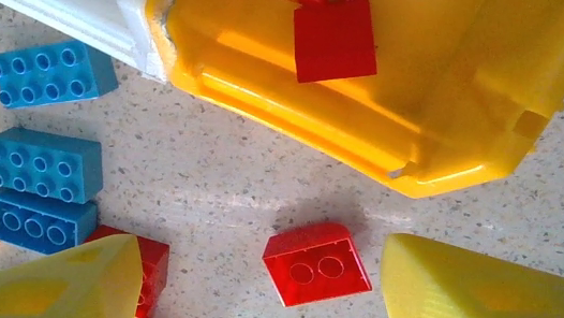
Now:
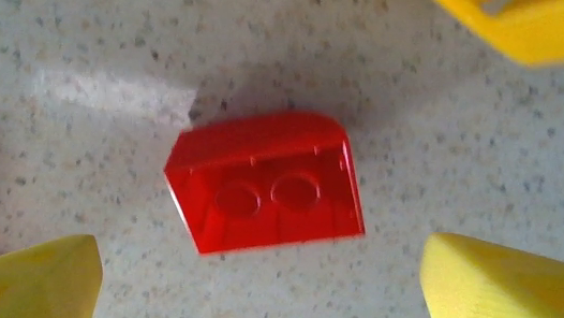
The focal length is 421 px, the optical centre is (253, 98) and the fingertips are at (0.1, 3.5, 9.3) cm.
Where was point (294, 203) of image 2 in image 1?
[331, 273]
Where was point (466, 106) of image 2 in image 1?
[423, 213]
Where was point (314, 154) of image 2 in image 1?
[335, 244]
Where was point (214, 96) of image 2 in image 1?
[285, 216]
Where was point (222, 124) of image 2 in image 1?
[291, 231]
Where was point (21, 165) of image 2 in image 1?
[185, 261]
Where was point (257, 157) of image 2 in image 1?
[307, 248]
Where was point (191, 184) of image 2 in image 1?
[277, 265]
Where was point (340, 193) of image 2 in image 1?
[353, 266]
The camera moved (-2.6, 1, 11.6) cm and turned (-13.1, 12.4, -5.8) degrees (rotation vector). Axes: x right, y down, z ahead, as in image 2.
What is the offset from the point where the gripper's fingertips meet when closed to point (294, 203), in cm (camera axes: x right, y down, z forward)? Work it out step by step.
In image 1: (331, 273)
Lens distortion: small
Without the rotation = (331, 273) rotated by (13.1, -12.4, 5.8) degrees = (225, 169)
Disparity in x = 225 − 294 = -69 px
Pixels from centre = 225 − 253 = -28 px
Depth = (focal length × move right − pixels from centre × move ahead) ÷ disparity = (421 × (-2.6) − (-28) × 11.6) ÷ (-69) = (-1094.6 − (-324.8)) ÷ (-69) = -769.8 ÷ (-69) = 11.2 cm
Right of the camera = (x − centre x) × depth ÷ focal length = (294 − 253) × 11.2 ÷ 421 = 1.1 cm
Down from the camera = (y − centre y) × depth ÷ focal length = (203 − 98) × 11.2 ÷ 421 = 2.8 cm
From the fingertips = (right, down, depth) − fingertips = (1.1, 2.8, 11.2) − (0.1, 3.5, 9.3) = (1.0, -0.7, 1.9) cm
Between the fingers? no
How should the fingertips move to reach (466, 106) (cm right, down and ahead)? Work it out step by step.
In image 1: (423, 213)
Lens distortion: small
Without the rotation = (423, 213) rotated by (13.1, -12.4, 5.8) degrees = (313, 121)
Disparity in x = 313 − 466 = -153 px
Pixels from centre = 313 − 253 = 60 px
Depth = (focal length × move right − pixels from centre × move ahead) ÷ disparity = (421 × (-2.6) − 60 × 11.6) ÷ (-153) = (-1094.6 − 696) ÷ (-153) = -1790.6 ÷ (-153) = 11.7 cm
Right of the camera = (x − centre x) × depth ÷ focal length = (466 − 253) × 11.7 ÷ 421 = 5.9 cm
Down from the camera = (y − centre y) × depth ÷ focal length = (106 − 98) × 11.7 ÷ 421 = 0.2 cm
From the fingertips = (right, down, depth) − fingertips = (5.9, 0.2, 11.7) − (0.1, 3.5, 9.3) = (5.8, -3.3, 2.4) cm
Between the fingers? no
